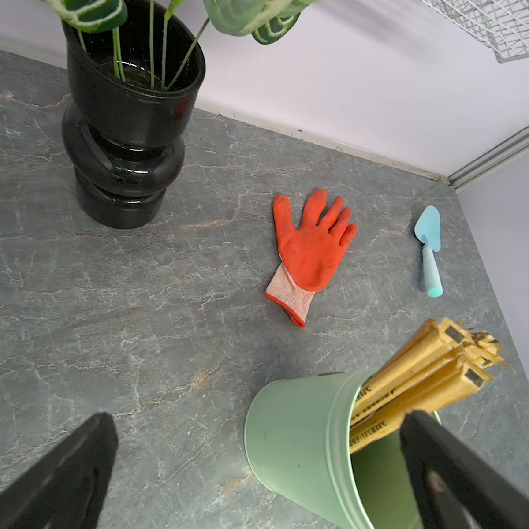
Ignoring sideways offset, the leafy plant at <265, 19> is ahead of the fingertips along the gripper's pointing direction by 0.152 m.
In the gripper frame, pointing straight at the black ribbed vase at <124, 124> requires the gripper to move up.
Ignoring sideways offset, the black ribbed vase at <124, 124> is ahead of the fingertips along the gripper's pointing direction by 0.166 m.
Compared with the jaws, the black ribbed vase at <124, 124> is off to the left.
